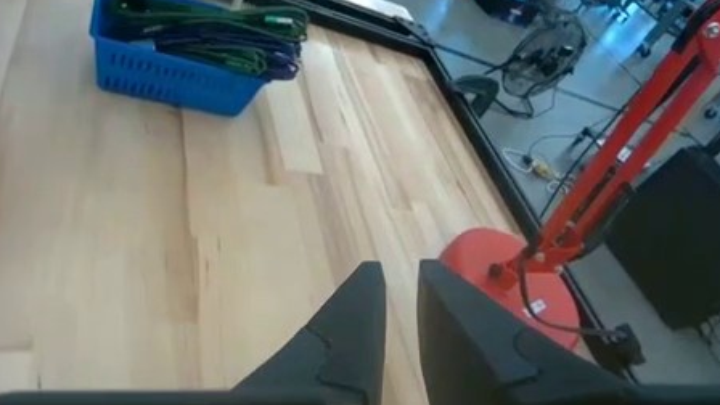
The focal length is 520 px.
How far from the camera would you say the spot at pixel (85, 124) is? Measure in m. Approximately 0.410 meters.
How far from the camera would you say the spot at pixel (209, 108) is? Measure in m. Approximately 0.484 meters.
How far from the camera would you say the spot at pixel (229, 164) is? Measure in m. Approximately 0.458 meters.
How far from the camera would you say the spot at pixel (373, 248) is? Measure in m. Approximately 0.473 meters.
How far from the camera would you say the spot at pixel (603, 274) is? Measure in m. Approximately 2.393 meters.
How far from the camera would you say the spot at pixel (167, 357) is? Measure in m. Approximately 0.318 meters.
